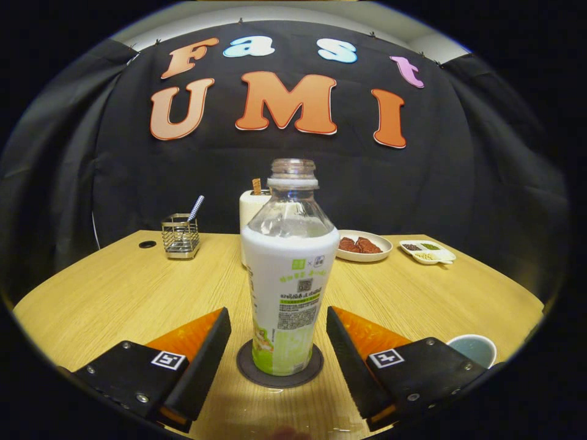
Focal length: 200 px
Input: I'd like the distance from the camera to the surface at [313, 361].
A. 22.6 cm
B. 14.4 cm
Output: B
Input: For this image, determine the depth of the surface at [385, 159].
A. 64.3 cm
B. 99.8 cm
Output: A
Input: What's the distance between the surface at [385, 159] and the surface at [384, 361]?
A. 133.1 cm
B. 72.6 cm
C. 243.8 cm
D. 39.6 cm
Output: B
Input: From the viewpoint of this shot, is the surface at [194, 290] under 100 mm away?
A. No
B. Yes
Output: A
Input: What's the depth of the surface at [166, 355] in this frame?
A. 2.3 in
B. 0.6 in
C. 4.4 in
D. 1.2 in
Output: A
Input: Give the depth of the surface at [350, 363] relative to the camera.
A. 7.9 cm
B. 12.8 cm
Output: A
